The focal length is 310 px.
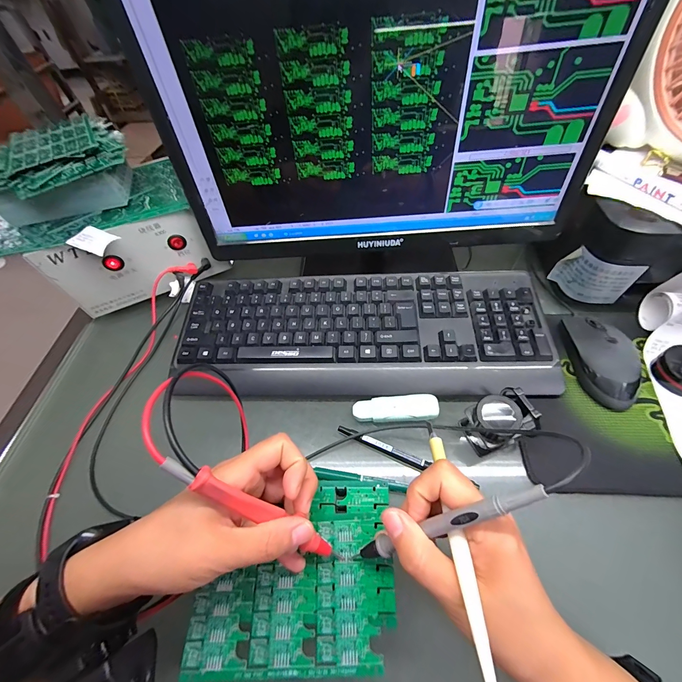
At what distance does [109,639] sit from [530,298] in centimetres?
48.2

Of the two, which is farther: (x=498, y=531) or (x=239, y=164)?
(x=239, y=164)

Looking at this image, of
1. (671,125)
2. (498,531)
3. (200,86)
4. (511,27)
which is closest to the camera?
(498,531)

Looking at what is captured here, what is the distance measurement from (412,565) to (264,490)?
114mm

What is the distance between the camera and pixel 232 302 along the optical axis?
1.306 feet

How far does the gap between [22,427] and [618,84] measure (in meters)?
0.71

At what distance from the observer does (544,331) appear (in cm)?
35.1

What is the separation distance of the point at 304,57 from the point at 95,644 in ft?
1.50

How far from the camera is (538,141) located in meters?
0.31

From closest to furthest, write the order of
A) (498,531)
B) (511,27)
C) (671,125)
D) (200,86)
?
1. (498,531)
2. (511,27)
3. (200,86)
4. (671,125)

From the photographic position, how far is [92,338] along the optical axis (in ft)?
1.47

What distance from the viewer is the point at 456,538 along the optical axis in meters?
0.18

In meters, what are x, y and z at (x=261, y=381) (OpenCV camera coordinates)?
(-0.090, 0.046, 0.352)

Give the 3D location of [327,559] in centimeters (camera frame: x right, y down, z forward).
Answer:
(-1.0, 15.9, 22.4)

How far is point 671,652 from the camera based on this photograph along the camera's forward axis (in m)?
0.23

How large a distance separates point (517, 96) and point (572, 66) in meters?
0.04

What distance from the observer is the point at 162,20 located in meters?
0.25

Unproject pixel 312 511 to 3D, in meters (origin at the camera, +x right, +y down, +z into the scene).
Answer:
(-0.022, 0.135, 0.243)

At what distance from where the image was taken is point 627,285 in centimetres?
35.7

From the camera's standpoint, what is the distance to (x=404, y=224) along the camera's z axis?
37.6 centimetres

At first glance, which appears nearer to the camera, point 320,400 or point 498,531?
point 498,531

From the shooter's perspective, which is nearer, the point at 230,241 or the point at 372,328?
the point at 372,328

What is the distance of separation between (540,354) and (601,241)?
143mm
